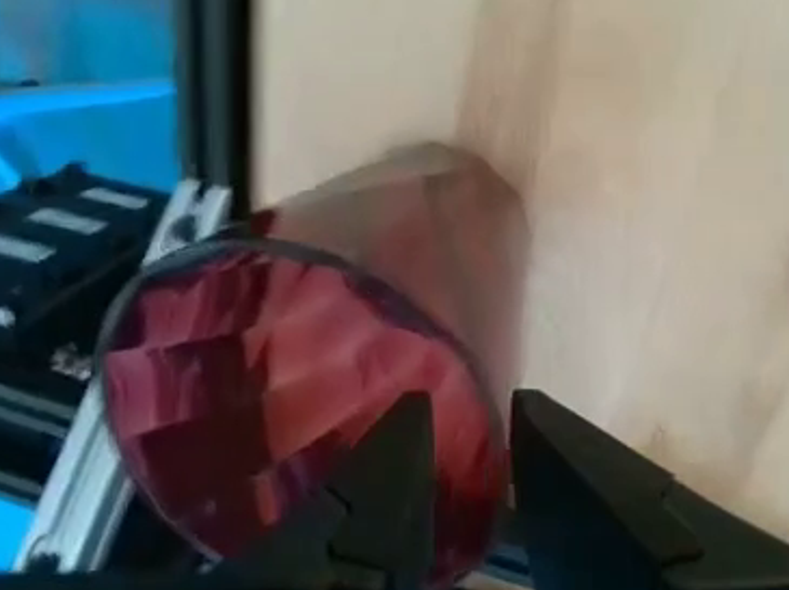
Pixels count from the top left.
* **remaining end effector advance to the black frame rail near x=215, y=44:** 15 centimetres
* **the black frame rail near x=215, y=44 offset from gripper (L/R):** 8 centimetres to the left
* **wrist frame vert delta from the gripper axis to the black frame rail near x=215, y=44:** 6 centimetres up
